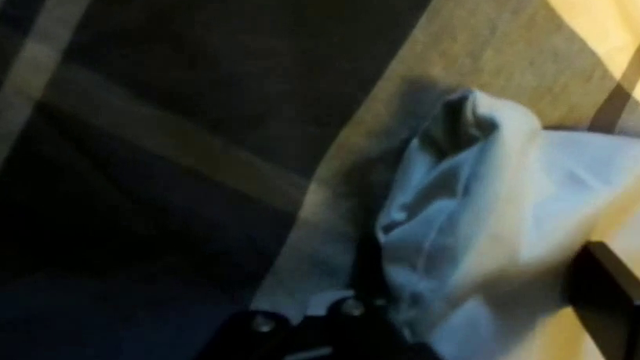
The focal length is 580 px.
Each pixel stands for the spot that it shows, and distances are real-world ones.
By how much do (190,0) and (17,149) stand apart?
43mm

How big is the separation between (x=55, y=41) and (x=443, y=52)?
0.085 m

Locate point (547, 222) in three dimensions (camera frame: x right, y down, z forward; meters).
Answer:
(0.055, 0.010, 0.134)

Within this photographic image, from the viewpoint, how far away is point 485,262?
12.2 cm

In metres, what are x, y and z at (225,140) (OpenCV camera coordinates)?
(-0.020, -0.008, 0.127)

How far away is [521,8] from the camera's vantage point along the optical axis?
0.491ft

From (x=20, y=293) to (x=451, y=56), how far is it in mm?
110

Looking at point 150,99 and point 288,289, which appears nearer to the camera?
point 150,99

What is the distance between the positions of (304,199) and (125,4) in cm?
5.6

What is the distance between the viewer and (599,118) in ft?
0.575

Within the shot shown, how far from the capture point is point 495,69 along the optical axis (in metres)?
0.151

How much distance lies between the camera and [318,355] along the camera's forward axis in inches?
4.48

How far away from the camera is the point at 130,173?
0.397 feet

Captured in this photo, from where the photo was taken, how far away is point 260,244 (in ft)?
0.447

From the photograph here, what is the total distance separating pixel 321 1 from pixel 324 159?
3.6cm

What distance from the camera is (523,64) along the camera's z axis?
0.155 metres

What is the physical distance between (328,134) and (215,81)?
2.9 cm

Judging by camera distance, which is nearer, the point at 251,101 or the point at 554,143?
the point at 251,101

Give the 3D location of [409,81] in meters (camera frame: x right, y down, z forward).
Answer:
(0.022, -0.024, 0.142)

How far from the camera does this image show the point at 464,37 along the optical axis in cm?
14.4

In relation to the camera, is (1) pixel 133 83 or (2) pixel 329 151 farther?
(2) pixel 329 151
